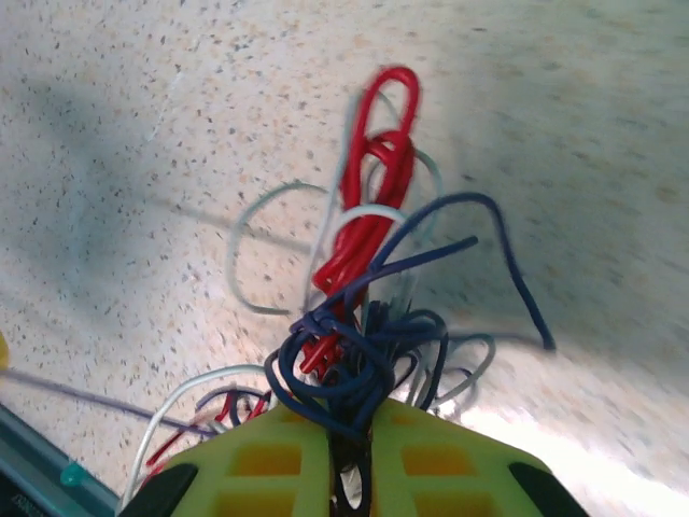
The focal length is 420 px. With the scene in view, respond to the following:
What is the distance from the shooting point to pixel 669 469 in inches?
4.52

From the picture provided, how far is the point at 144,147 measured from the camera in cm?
19.5

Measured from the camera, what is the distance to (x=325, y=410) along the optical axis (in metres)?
0.080

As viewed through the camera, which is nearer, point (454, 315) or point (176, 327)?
point (454, 315)

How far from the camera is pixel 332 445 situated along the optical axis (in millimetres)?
77

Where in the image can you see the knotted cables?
[350, 312]

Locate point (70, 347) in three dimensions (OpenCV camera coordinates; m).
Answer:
(-0.158, 0.048, 0.239)

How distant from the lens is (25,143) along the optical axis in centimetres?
23.9

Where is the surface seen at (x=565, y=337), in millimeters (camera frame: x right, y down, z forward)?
(65, 22, 123)

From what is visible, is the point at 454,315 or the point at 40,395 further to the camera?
the point at 40,395

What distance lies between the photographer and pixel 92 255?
0.726 feet

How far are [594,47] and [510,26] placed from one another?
0.024 metres

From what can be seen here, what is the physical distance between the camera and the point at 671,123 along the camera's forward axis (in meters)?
0.107

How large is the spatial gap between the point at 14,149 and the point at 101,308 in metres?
0.114

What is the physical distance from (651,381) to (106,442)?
0.844 ft

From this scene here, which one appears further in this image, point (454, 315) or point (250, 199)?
point (250, 199)

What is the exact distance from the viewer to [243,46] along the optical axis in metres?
0.164

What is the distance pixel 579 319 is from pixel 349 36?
0.117 m
